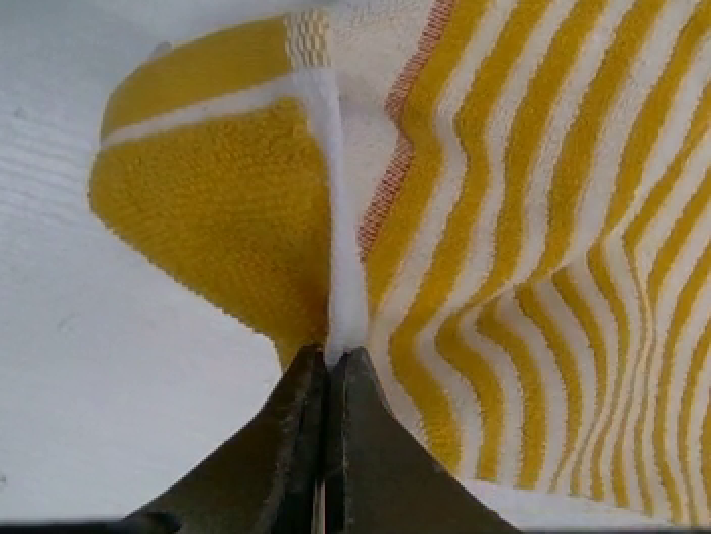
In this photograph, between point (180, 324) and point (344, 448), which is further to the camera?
point (180, 324)

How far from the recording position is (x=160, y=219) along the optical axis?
19.1cm

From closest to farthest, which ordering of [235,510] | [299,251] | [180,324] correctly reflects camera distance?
[235,510] < [299,251] < [180,324]

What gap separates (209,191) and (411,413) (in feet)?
0.355

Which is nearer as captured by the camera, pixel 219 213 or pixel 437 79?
pixel 219 213

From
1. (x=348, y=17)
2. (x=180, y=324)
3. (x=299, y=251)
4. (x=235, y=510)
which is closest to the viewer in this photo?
(x=235, y=510)

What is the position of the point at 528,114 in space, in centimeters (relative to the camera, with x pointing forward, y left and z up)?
(23.3, -5.2, 4.6)

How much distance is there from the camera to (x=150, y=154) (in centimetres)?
19.4

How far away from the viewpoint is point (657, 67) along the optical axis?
230 millimetres

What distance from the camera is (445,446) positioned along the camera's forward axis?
0.854 ft

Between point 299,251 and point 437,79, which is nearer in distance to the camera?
point 299,251

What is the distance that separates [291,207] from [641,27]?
0.396ft

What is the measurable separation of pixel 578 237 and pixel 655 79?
5.4cm

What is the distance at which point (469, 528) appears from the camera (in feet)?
0.245

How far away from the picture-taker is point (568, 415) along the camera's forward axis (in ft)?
0.893

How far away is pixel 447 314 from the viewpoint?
25.3cm

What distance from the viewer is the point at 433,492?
3.25 inches

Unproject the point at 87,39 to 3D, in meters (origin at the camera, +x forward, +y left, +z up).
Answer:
(0.217, 0.074, 0.063)

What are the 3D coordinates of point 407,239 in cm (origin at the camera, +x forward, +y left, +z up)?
(24.0, -1.6, 0.8)

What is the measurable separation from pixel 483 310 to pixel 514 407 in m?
0.036

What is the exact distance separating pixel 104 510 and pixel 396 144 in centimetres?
15.8

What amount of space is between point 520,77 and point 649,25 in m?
0.041

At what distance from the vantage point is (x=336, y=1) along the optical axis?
219 millimetres
